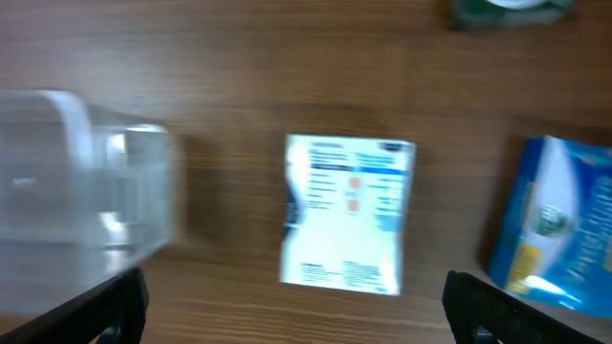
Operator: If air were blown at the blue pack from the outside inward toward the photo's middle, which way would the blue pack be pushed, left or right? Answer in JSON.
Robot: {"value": "left"}
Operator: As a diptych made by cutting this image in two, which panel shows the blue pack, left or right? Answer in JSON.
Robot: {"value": "right"}
